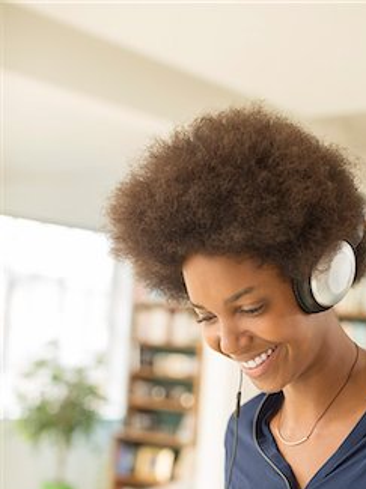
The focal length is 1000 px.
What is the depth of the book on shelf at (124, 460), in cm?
843.8
